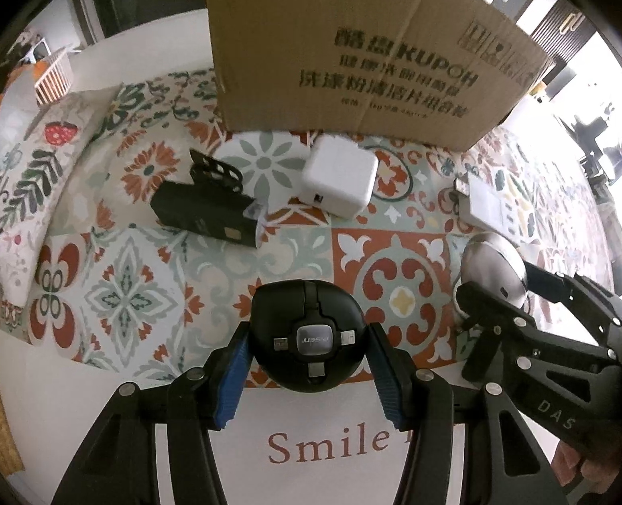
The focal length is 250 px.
The point at column 450, row 80 has a depth from the camera of 12.1 cm.
Seen from the camera, the point at column 399, row 318 lies at a depth of 15.0 cm.
Between the point at column 399, row 318 and the point at column 249, row 303, the distance is 9.6 cm.
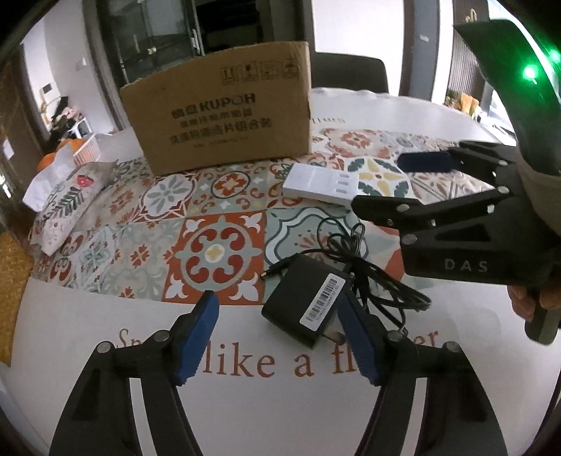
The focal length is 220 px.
The point at column 207, row 279 has a depth from the camera of 17.5 cm.
Seen from the camera, the point at column 436, row 232 lies at a depth of 7.5 cm.
Between the point at column 388, row 203 and the point at column 436, row 232, the distance is 4.4 cm.
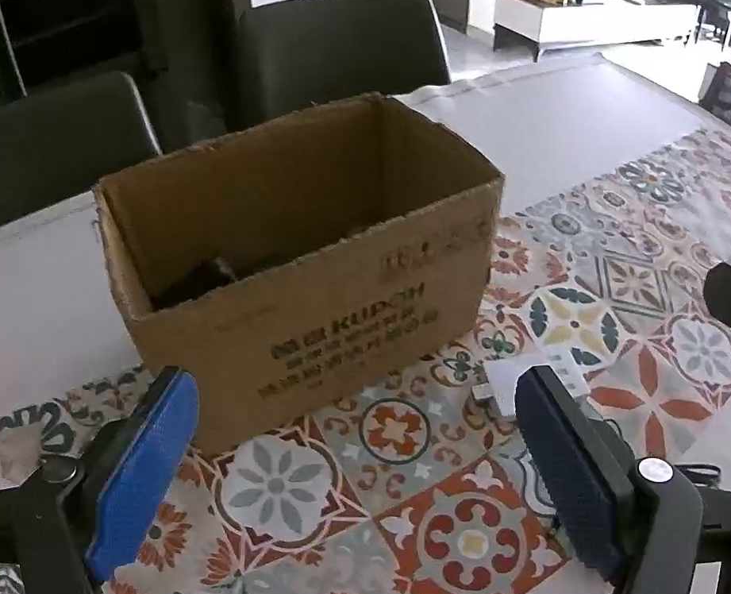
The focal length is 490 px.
The point at column 355, row 79 has a depth from the camera of 78.8 cm.
Seen from the camera, the point at column 503, row 27 lies at a depth of 249.1 cm.
Between the point at column 182, row 319 and the point at column 636, row 159, the distance is 60.3 cm.
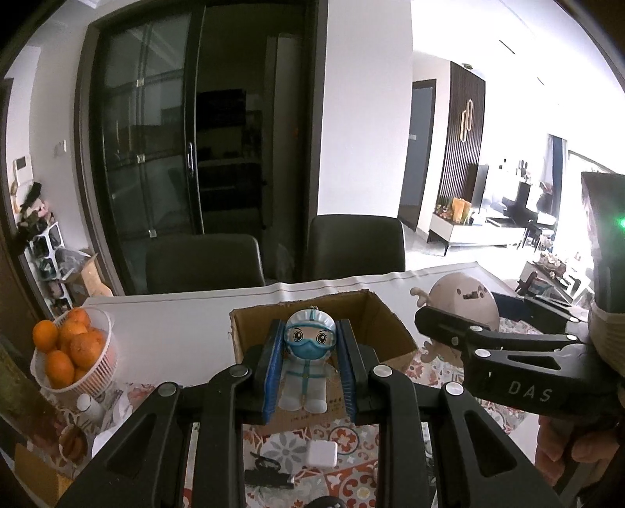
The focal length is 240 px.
The point at column 129, row 263 has a depth from the camera of 141.4 cm.
Seen from the camera, the point at column 371, row 399 lies at a depth of 6.9 cm.
Between the point at column 129, row 232 and the point at column 129, row 263, the distance is 25.6 cm.
